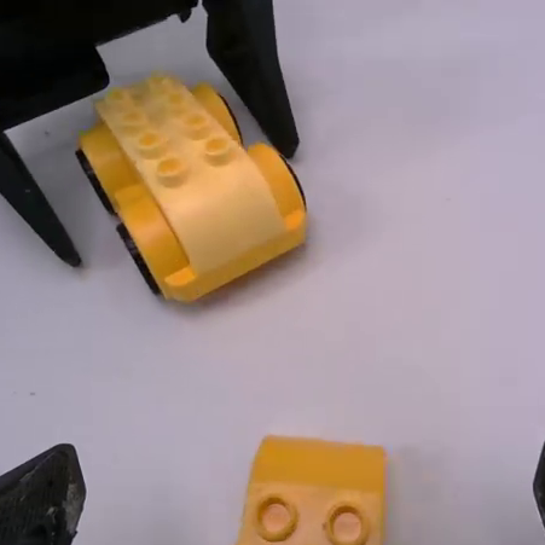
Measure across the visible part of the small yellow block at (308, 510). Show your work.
Physical span ≈ 3.2 cm
Edge pixels: (244, 507), (384, 515)
Span in the image = √((384 - 244)² + (515 - 507)²) = 140 px
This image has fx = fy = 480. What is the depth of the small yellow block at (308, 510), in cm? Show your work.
Distance from the camera = focal length × physical span / span in the image = 480 × 3.2 / 140 = 11.0 cm
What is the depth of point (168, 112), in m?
0.165
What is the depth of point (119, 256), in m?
0.182
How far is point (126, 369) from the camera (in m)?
0.154
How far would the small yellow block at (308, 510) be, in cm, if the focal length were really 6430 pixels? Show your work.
Distance from the camera = focal length × physical span / span in the image = 6430 × 3.2 / 140 = 147.0 cm
